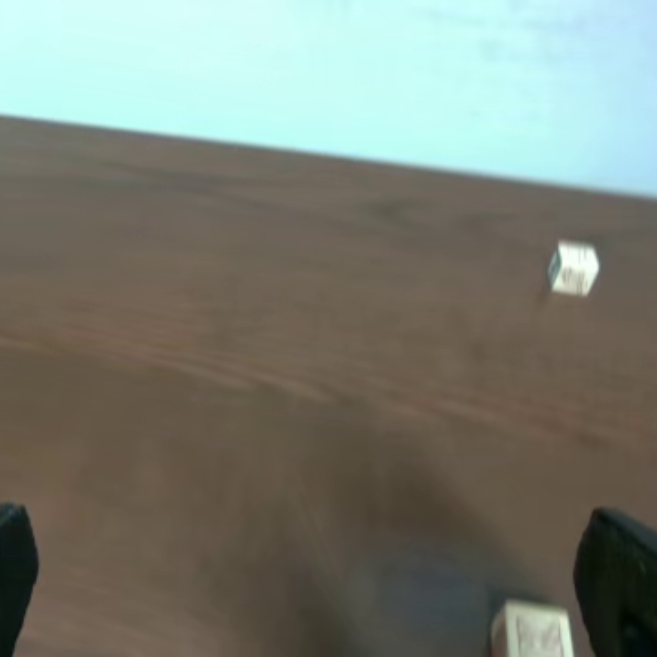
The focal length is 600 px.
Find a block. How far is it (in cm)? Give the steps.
Position in the image: (573, 267)
Edge pixels: (569, 292), (577, 243)
Size in pixels = √((577 - 569)² + (292 - 243)²) = 50 px
Physical size ≈ 4.1 cm
Distance = focal length × physical size / size in pixels = 600 × 4.1 / 50 = 49.2 cm
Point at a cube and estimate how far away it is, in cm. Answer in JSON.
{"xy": [528, 628], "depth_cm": 27.5}
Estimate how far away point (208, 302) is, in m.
0.480
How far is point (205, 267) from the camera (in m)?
0.513
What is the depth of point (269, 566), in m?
0.325
